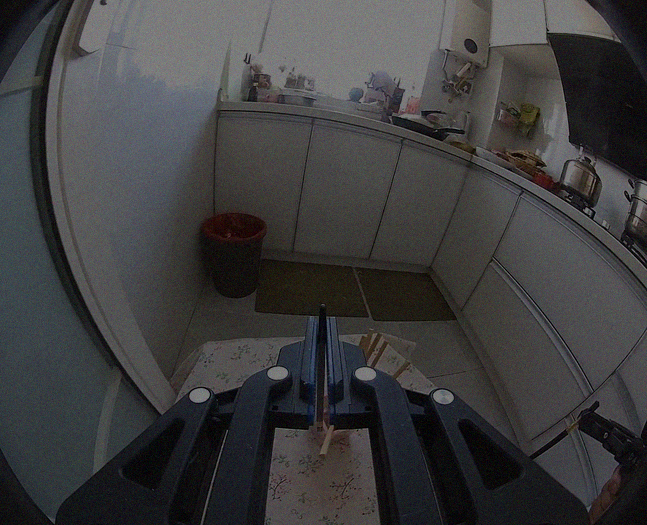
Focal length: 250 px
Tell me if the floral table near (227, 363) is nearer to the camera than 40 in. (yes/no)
yes

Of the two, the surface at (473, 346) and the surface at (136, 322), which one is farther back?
the surface at (473, 346)

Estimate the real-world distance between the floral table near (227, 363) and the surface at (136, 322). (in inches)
about 9.6 in

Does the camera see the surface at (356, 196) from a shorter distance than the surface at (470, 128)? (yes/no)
yes

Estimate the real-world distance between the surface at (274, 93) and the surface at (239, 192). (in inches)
about 26.4 in

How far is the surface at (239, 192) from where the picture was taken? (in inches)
about 40.7 in

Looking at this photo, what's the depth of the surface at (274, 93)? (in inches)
about 45.7 in

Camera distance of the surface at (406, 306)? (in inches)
about 46.4 in

